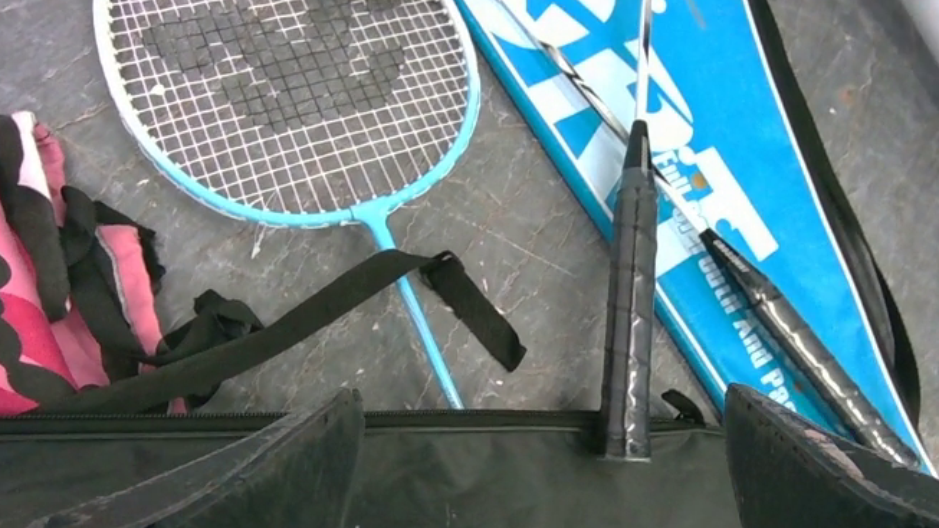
the grey racket handle @ (x=634, y=242) left or right of hand: Right.
the blue cover @ (x=728, y=156) depth along approach from the fingertips: 27.6cm.
the grey racket handle @ (x=634, y=242) forward offset from the jaw tips along the tool axis: 17.3cm.
